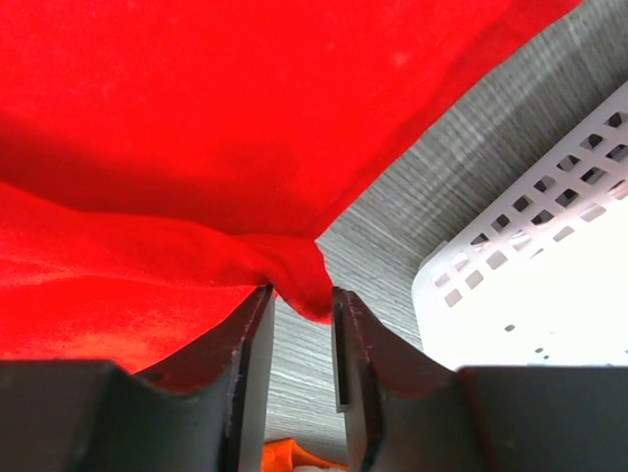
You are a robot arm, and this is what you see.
Operator: what is distance of the spot at (249, 243) to the camera
Use a full sentence.
Robot: From the viewpoint of this photo, the spot at (249, 243) is 143 millimeters away.
Operator: Who's farther from the camera here, the spot at (418, 420) or the spot at (354, 27)? Use a full sentence.
Robot: Of the spot at (418, 420) and the spot at (354, 27), the more remote from the camera is the spot at (354, 27).
Operator: What's the depth of the spot at (428, 83) in this frame? Use a full sentence.
Robot: The camera sees the spot at (428, 83) at a depth of 138 millimeters.
Operator: Please report the distance between the lens and the spot at (388, 193). Use a full sentence.
Robot: In this image, the depth of the spot at (388, 193) is roughly 171 millimeters.
Operator: What's the camera depth reading for the spot at (53, 253)? Use a full sentence.
Robot: From the lens, the spot at (53, 253) is about 120 millimeters away.
Operator: Compute the depth of the spot at (58, 298) in camera coordinates. Use a full sentence.
Robot: Seen from the camera, the spot at (58, 298) lies at a depth of 140 millimeters.
